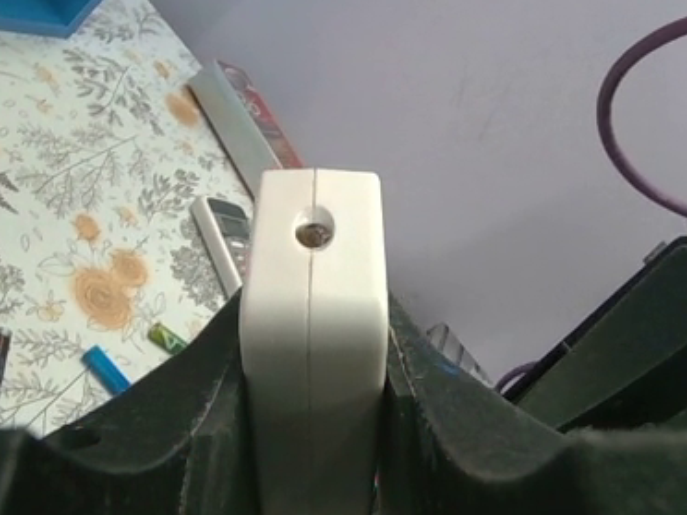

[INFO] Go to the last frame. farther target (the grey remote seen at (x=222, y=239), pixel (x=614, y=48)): pixel (x=614, y=48)
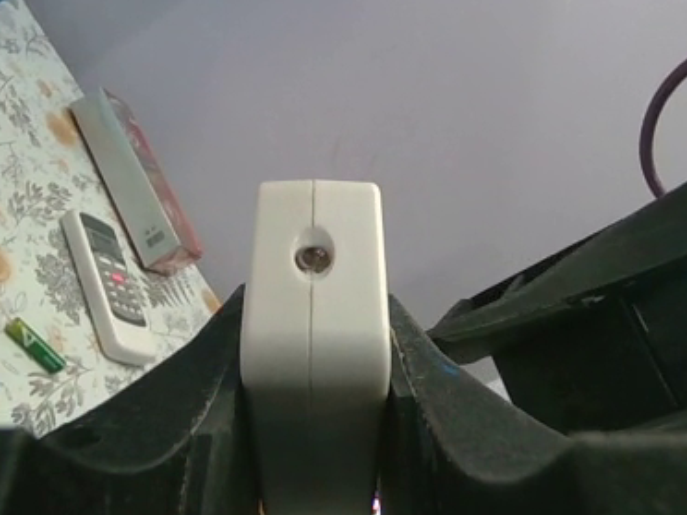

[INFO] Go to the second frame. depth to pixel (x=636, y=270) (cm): 22
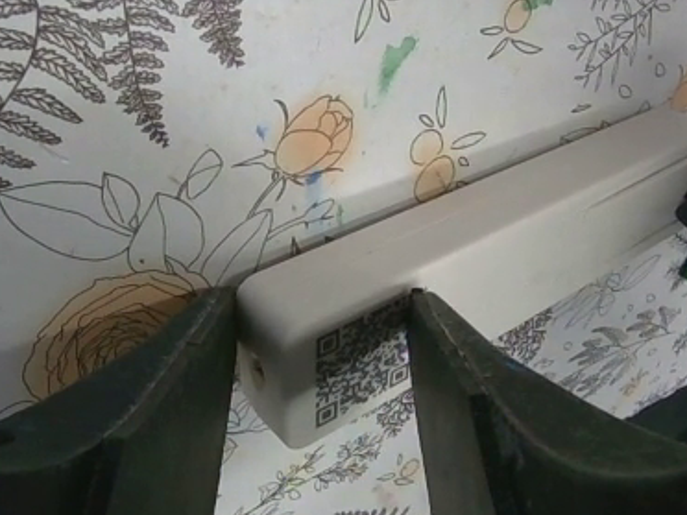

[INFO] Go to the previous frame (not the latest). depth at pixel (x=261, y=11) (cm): 79
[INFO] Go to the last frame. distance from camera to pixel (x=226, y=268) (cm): 15
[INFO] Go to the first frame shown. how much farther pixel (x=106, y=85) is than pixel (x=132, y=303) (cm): 13
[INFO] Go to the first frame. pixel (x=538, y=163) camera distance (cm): 77
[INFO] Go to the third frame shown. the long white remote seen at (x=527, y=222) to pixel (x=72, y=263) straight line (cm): 10
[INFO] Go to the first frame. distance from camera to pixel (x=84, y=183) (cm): 50
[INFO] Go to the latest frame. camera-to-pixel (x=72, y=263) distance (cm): 13
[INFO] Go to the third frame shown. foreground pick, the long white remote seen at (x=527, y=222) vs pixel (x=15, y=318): pixel (x=15, y=318)
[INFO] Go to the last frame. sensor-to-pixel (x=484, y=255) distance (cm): 16
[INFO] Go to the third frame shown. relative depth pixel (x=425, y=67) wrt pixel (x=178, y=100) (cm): 3
